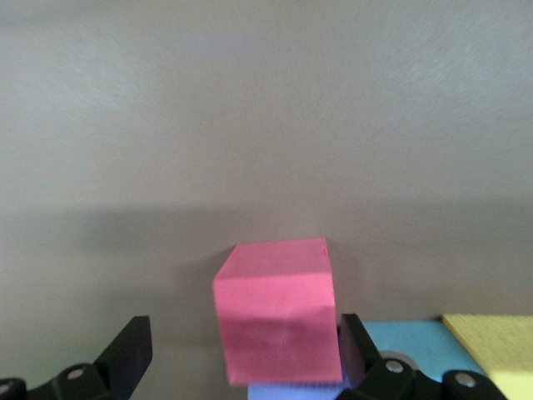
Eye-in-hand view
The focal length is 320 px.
Quick one: tapping the yellow block at pixel (498, 341) to move it nearer the pink block at pixel (275, 297). right or left side, as seen in the image? Format: JSON
=> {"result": "right"}
Is the gripper's horizontal pixel coordinate larger or smaller than the yellow block at pixel (498, 341)'s, when x is measured from the left edge of the camera image? Format: JSON
=> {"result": "smaller"}
